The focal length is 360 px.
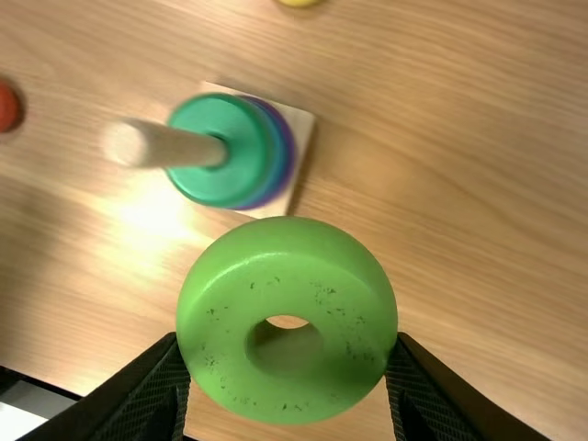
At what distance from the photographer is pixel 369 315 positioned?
0.079 meters

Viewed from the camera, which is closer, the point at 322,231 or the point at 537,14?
the point at 322,231

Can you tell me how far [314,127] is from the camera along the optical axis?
270 millimetres

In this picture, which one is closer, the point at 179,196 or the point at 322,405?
the point at 322,405

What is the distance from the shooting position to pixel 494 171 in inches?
10.55

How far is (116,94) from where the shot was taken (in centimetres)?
27.5

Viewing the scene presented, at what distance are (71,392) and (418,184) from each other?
0.367 metres

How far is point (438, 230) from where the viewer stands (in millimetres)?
279

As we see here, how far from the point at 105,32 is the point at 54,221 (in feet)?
0.516

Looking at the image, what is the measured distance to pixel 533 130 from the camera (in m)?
0.261

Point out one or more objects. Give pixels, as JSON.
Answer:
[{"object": "light green ring", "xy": [216, 304]}]

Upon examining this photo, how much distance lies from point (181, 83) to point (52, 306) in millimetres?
224

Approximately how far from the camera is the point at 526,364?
295mm

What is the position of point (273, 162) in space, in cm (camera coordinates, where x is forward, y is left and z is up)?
(20.1, 0.8, 3.4)

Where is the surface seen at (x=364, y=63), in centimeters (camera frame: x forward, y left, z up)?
(26.0, -5.6, 11.6)

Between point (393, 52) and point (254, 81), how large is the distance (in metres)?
0.104

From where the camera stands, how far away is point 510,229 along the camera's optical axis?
10.83 inches

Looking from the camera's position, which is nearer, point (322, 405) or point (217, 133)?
point (322, 405)
